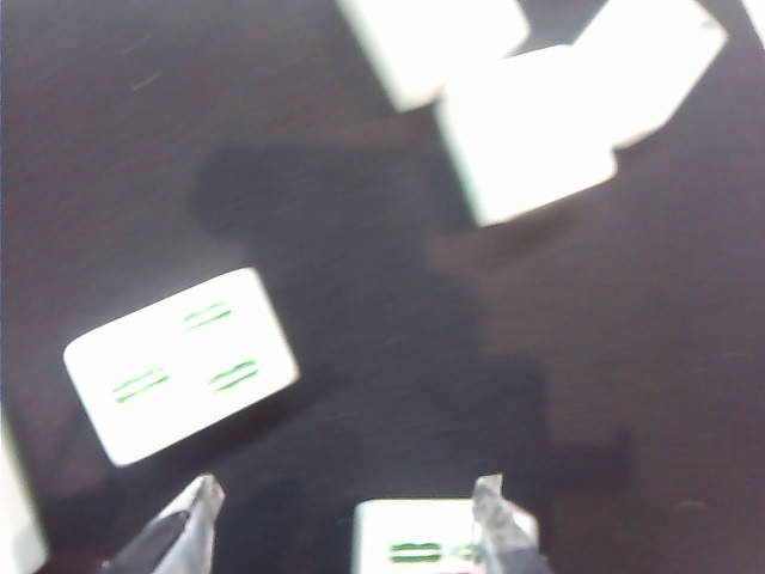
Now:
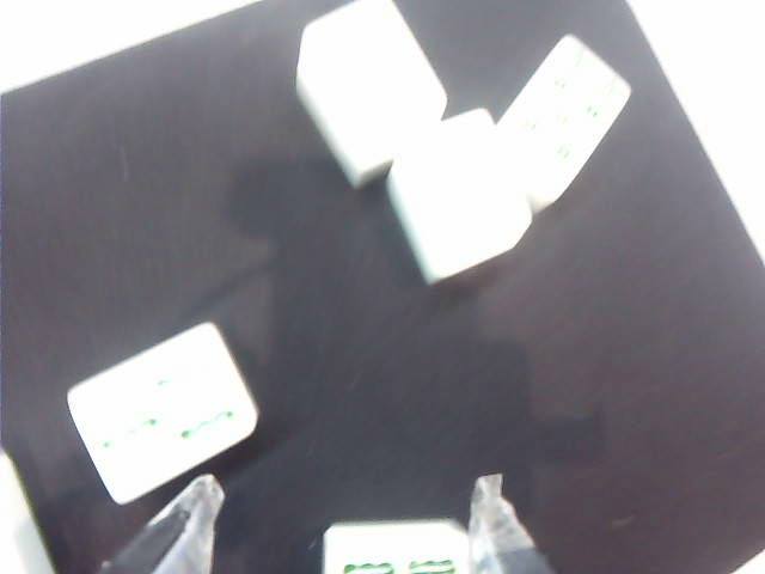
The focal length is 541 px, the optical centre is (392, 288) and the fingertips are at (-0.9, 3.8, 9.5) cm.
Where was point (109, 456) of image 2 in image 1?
[110, 418]
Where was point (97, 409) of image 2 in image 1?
[100, 362]
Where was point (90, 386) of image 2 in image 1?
[93, 336]
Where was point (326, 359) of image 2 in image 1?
[363, 311]
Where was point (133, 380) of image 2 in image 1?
[144, 329]
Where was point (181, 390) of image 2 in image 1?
[201, 340]
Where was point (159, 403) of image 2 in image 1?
[173, 355]
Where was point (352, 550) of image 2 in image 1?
[388, 526]
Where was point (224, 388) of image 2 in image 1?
[257, 338]
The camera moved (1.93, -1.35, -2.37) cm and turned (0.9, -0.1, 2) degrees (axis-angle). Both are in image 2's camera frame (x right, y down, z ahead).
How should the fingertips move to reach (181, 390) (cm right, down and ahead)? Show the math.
Match in image 1: (201, 340)
Lens distortion: small
Without the rotation = (201, 340) rotated by (-0.9, 0.1, -2) degrees = (204, 355)
Shift in y = 355 - 390 = -35 px
Pixels from centre = 355 - 288 = 67 px
Depth = (focal length × move down - pixels from centre × move ahead) / shift = (541 × (-1.35) - 67 × (-2.37)) / (-35) = (-730.35 - (-158.79)) / (-35) = -571.56 / (-35) = 16.3 cm
Right of the camera = (x - centre x) × depth / focal length = (181 - 392) × 16.3 / 541 = -6.4 cm
Down from the camera = (y - centre y) × depth / focal length = (390 - 288) × 16.3 / 541 = 3.1 cm
From the fingertips = (right, down, depth) - fingertips = (-6.4, 3.1, 16.3) - (-0.9, 3.8, 9.5) = (-5.5, -0.7, 6.8) cm
Between the fingers? no
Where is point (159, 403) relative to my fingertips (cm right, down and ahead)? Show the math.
Match in image 1: (173, 355)
Lens distortion: small
Without the rotation = (173, 355) rotated by (-0.9, 0.1, -2) degrees = (176, 371)
Shift in y = 371 - 403 = -32 px
Pixels from centre = 371 - 288 = 83 px
Depth = (focal length × move down - pixels from centre × move ahead) / shift = (541 × (-1.35) - 83 × (-2.37)) / (-32) = (-730.35 - (-196.71)) / (-32) = -533.64 / (-32) = 16.7 cm
Right of the camera = (x - centre x) × depth / focal length = (159 - 392) × 16.7 / 541 = -7.2 cm
Down from the camera = (y - centre y) × depth / focal length = (403 - 288) × 16.7 / 541 = 3.5 cm
From the fingertips = (right, down, depth) - fingertips = (-7.2, 3.5, 16.7) - (-0.9, 3.8, 9.5) = (-6.3, -0.3, 7.2) cm
Between the fingers? no
